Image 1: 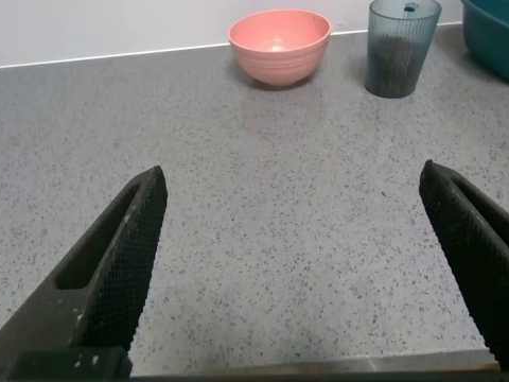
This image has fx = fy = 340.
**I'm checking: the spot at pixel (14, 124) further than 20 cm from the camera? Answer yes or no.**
Yes.

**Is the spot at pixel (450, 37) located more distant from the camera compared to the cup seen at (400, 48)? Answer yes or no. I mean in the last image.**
Yes.

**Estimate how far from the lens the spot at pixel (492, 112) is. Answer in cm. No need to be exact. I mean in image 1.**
42

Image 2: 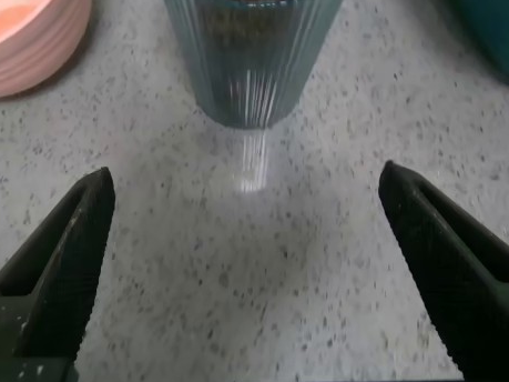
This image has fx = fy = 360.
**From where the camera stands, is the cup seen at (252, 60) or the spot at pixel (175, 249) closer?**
cup seen at (252, 60)

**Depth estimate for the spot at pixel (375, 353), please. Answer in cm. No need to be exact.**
19

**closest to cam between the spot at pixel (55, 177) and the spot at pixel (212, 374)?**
spot at pixel (212, 374)

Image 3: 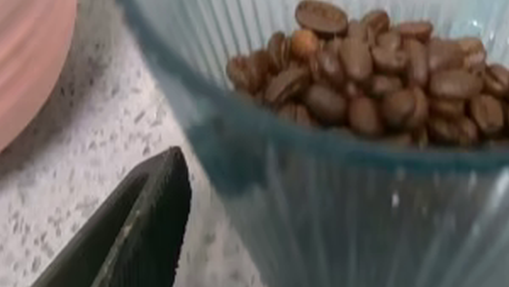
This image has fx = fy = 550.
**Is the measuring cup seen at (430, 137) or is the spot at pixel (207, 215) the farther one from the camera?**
spot at pixel (207, 215)

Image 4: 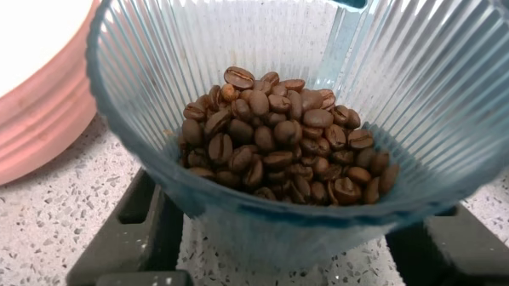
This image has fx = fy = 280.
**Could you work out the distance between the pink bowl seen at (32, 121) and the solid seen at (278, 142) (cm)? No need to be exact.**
10

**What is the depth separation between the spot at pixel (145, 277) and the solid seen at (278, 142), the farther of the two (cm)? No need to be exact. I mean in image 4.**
4

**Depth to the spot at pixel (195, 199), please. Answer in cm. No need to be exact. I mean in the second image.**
21

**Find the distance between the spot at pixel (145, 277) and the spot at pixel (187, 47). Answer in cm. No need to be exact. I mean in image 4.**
9

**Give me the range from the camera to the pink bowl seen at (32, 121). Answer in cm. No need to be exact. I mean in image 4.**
11

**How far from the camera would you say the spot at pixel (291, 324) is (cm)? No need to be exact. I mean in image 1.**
27

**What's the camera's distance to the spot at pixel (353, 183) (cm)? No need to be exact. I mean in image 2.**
22

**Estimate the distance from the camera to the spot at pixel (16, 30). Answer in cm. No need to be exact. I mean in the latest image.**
18

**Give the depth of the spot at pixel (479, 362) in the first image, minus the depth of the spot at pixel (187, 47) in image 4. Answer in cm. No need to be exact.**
12

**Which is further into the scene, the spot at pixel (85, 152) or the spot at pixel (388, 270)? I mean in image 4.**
spot at pixel (85, 152)

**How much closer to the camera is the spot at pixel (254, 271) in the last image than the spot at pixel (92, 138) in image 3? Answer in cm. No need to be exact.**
7

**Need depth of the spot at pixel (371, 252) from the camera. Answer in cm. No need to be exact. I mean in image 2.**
20

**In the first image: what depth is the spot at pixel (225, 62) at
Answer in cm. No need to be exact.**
59

